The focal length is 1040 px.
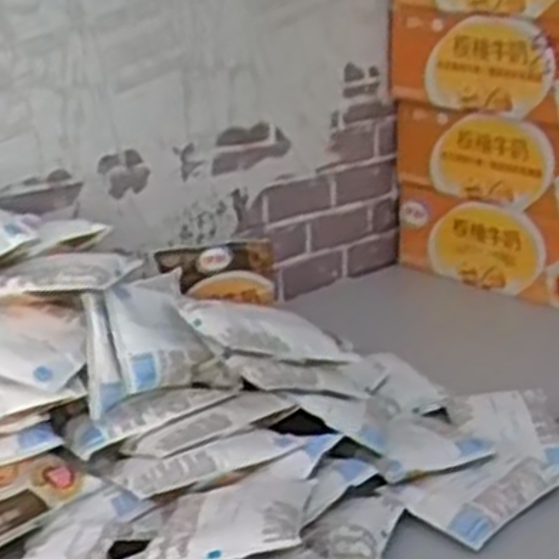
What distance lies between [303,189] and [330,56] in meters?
0.154

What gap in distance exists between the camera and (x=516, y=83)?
1.159m

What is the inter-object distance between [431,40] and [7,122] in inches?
20.49

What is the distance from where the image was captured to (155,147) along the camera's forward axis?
1062 millimetres

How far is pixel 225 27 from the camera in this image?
1093 millimetres

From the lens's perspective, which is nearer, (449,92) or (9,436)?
(9,436)

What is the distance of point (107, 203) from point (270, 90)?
241 mm

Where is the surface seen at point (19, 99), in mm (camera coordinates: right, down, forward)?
(-226, -156, 948)

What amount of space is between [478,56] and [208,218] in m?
0.357

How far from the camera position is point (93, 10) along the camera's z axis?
983mm

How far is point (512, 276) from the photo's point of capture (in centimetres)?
123.8

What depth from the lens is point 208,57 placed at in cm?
108.7

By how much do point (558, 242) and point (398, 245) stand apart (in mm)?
238

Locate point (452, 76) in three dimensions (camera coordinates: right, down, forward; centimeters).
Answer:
(20.1, -23.5, 122.0)

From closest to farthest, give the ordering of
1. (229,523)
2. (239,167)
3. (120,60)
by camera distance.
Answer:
1. (229,523)
2. (120,60)
3. (239,167)

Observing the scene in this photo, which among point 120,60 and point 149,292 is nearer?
point 149,292

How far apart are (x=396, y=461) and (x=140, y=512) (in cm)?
19.8

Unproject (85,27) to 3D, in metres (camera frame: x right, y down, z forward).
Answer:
(-0.174, -0.226, 0.981)

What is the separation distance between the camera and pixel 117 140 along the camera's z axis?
3.382 ft

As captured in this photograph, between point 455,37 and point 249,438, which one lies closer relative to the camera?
point 249,438

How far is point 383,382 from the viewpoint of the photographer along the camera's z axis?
965mm

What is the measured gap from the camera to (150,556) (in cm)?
63.0

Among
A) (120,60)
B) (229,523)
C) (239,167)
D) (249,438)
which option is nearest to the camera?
(229,523)
